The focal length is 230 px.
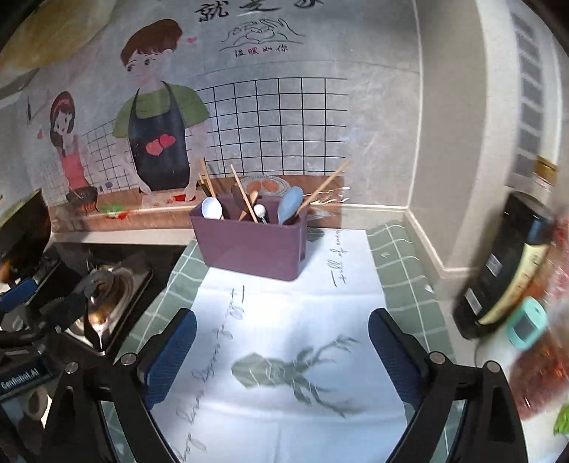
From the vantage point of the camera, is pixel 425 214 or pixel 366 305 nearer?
pixel 366 305

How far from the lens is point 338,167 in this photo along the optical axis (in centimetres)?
42.3

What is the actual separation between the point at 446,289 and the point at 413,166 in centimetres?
24.6

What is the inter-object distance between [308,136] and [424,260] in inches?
11.88

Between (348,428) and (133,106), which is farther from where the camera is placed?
(133,106)

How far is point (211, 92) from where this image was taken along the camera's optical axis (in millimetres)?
361

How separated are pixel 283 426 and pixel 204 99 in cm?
52.1

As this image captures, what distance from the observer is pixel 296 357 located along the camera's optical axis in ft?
0.826

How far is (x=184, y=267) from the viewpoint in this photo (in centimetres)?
38.6

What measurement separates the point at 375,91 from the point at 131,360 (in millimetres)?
458

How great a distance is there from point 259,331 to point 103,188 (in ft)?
1.939

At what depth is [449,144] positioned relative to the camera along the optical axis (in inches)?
10.30

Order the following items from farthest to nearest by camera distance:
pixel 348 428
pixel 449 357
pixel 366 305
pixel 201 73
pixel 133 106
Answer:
1. pixel 133 106
2. pixel 201 73
3. pixel 366 305
4. pixel 449 357
5. pixel 348 428

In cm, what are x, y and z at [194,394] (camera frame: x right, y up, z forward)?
(-10.6, -18.9, 20.4)

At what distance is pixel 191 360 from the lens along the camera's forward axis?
248 mm

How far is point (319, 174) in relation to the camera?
0.436m

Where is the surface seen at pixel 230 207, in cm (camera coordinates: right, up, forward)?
(-9.8, 4.4, 40.8)

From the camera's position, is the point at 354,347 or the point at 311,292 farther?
the point at 311,292

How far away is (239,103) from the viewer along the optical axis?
0.372 m

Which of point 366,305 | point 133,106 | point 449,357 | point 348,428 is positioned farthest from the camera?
point 133,106

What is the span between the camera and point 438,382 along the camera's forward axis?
48mm

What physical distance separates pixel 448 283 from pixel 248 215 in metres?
0.347

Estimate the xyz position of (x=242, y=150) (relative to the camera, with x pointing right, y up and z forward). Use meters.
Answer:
(-0.081, 0.158, 0.424)
